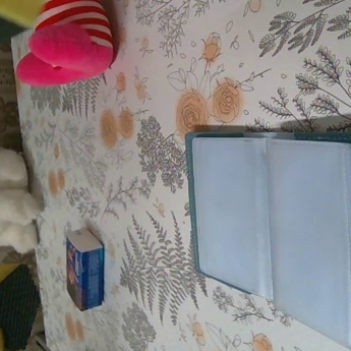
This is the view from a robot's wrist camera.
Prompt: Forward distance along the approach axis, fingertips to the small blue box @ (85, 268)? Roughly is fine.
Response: 26 cm

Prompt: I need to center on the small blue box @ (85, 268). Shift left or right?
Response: left

